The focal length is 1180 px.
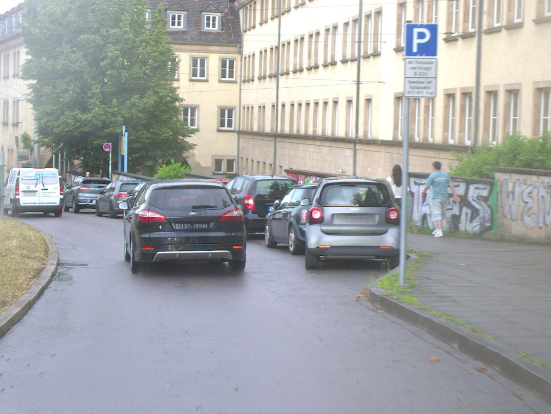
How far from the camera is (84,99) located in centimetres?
6525

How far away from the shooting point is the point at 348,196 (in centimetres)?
1927

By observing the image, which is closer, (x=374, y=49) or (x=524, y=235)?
(x=524, y=235)

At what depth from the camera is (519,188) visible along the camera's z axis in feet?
83.7

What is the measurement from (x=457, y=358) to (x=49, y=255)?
11.9 metres

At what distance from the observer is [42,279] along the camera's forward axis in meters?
16.3

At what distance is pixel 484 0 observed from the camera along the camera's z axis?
40964 mm

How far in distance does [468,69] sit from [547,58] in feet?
23.5

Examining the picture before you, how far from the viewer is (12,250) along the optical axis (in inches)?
799

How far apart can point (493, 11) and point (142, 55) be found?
3327 centimetres

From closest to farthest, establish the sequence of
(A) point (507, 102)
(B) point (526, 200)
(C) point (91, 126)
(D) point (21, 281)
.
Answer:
1. (D) point (21, 281)
2. (B) point (526, 200)
3. (A) point (507, 102)
4. (C) point (91, 126)

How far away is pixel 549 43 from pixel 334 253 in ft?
58.1

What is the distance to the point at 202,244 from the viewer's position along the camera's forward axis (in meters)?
17.5

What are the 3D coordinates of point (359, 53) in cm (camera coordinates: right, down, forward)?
(407, -740, 5740)

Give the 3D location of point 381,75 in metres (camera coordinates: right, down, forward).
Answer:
(4.80, -5.91, 53.37)

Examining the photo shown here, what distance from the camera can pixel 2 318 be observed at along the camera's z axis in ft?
38.5

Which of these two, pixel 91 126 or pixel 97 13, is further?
pixel 97 13

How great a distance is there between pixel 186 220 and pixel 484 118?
24.3 meters

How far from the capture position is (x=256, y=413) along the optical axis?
303 inches

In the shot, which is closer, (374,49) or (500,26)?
(500,26)

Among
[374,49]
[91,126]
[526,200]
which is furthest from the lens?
[91,126]

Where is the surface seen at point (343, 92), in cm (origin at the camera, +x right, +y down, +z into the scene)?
(357, -591, 6138)

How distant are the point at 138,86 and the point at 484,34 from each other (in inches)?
1260
